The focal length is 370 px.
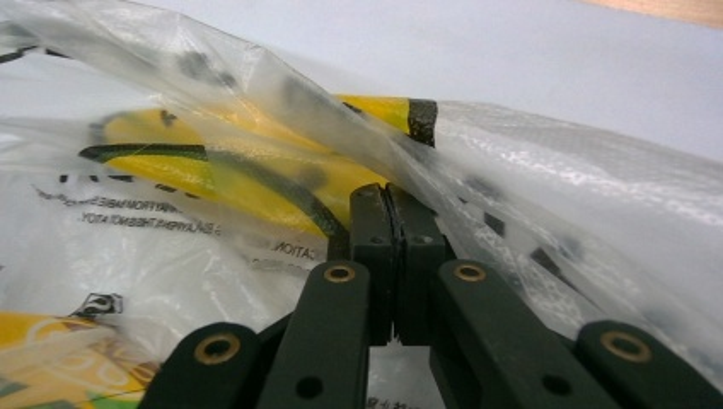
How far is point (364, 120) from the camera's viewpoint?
102mm

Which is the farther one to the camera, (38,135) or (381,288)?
(38,135)

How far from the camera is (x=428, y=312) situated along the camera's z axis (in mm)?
78

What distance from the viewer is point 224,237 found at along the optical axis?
0.102 meters

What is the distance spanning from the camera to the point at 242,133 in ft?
0.367

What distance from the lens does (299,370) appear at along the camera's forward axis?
0.167 feet

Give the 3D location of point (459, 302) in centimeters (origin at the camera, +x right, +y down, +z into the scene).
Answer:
(1.7, 1.7, 6.4)

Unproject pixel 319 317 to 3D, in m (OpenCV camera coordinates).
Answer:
(-0.007, 0.019, 0.061)

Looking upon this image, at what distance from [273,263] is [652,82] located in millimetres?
130

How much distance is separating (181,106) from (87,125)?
0.117 feet

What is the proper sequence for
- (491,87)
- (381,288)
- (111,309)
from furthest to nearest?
(491,87) → (111,309) → (381,288)

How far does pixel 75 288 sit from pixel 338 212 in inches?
3.00

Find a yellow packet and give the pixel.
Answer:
(258, 171)

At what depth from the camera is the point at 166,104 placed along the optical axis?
0.127m

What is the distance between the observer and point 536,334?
5.7 cm

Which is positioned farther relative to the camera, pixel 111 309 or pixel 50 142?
pixel 50 142

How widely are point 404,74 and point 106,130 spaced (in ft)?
0.345

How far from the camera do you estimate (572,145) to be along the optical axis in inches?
3.83
